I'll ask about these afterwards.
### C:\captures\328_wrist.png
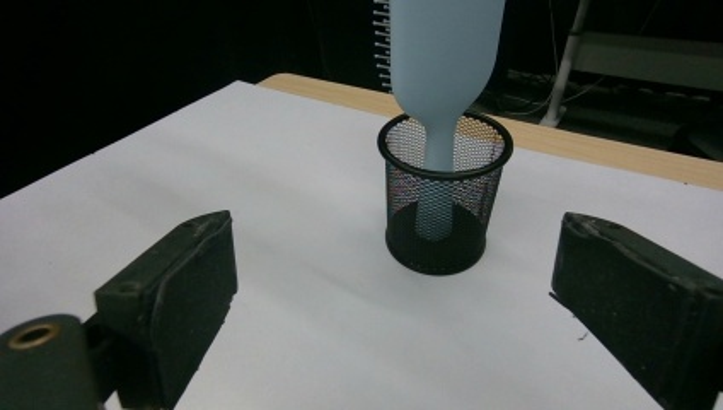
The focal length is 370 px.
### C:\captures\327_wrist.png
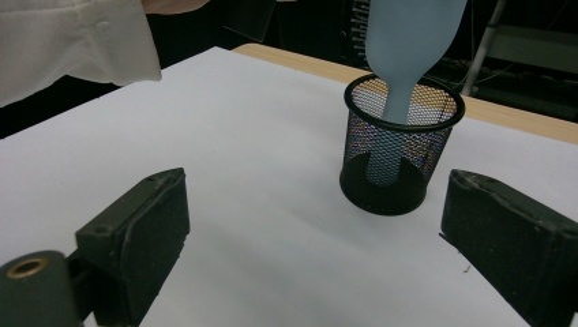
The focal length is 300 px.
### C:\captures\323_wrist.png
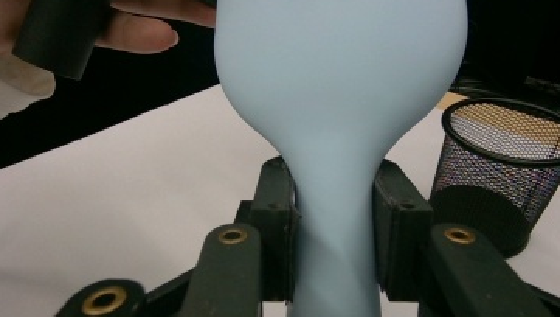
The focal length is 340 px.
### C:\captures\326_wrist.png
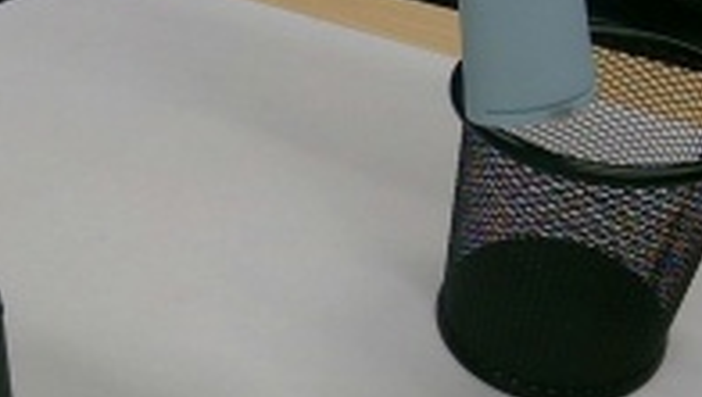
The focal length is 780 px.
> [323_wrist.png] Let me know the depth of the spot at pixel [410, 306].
About 22.8 centimetres.
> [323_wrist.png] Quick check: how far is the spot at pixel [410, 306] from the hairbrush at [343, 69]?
Best guess: 21.5 centimetres.
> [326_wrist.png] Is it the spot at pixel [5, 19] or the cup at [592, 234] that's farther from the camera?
It would be the spot at pixel [5, 19].
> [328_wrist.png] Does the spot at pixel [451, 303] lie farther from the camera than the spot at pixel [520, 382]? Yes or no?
yes
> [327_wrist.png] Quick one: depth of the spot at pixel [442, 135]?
Looks like 21.3 centimetres.
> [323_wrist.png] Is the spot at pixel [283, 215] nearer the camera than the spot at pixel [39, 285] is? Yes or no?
yes
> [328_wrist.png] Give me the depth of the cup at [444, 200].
I'd estimate 23.7 centimetres.
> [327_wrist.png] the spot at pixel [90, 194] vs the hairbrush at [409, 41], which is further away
The spot at pixel [90, 194] is the farther one.
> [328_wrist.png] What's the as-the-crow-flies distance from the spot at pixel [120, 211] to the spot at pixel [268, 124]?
Straight line: 20.2 centimetres.
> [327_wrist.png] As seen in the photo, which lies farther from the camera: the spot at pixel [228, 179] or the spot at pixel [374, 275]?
The spot at pixel [228, 179].
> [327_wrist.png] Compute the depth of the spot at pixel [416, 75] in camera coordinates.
21.0 centimetres.
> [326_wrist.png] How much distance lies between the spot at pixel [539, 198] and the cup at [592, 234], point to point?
My estimate is 1.8 centimetres.
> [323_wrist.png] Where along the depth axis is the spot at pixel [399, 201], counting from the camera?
6.8 centimetres or so.
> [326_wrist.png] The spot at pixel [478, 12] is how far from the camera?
About 20.6 centimetres from the camera.
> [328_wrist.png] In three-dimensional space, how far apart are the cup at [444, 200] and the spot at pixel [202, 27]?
Around 99.1 centimetres, point to point.
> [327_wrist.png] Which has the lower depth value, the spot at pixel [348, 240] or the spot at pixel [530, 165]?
The closer one is the spot at pixel [348, 240].
